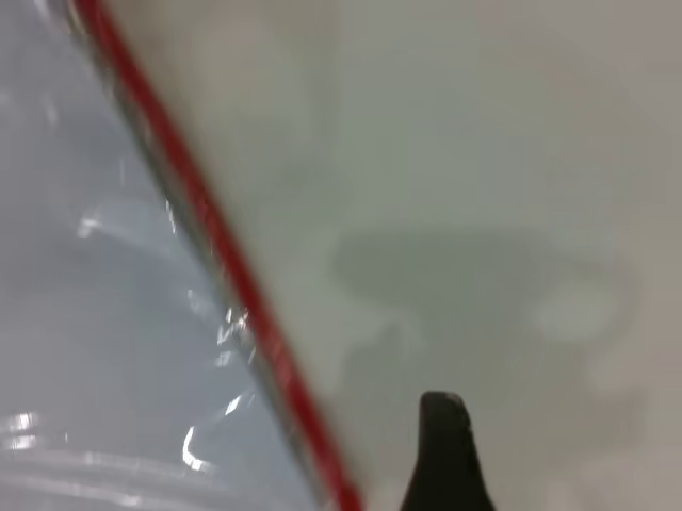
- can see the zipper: Yes
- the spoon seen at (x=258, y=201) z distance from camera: Not in this picture
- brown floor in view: No
